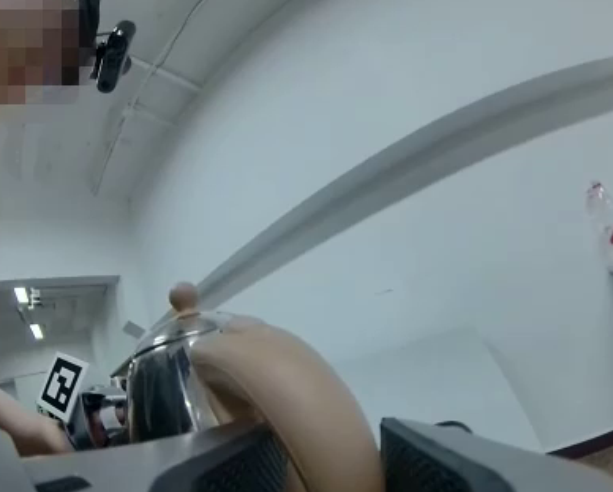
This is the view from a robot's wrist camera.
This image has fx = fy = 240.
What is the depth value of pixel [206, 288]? 1.660 metres
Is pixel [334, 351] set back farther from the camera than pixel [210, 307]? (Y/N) N
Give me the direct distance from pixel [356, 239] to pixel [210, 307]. 1.202 metres
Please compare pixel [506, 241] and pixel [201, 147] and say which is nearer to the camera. pixel [506, 241]
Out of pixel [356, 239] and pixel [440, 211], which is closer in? pixel [440, 211]
